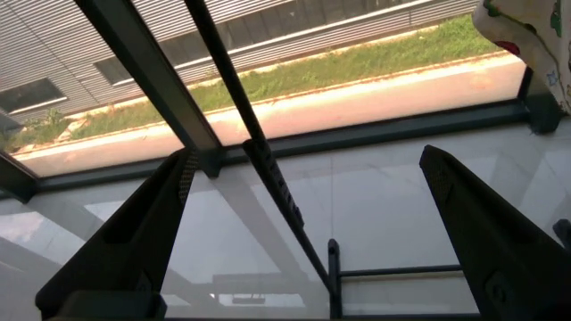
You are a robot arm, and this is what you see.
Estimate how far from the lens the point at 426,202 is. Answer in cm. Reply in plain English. The point at 426,202 is at a depth of 105.3 cm.
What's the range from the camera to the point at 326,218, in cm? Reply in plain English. The point at 326,218 lies at roughly 114.4 cm from the camera.
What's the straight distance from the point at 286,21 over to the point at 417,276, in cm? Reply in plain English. A string stretched from the point at 286,21 to the point at 417,276 would measure 96.7 cm.
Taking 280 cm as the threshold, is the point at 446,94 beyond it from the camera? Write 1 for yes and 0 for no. 0
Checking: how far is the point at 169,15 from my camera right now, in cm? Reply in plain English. The distance from the camera to the point at 169,15 is 101.9 cm.
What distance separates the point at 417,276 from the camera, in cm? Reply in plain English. In camera coordinates, the point at 417,276 has a depth of 94.0 cm.
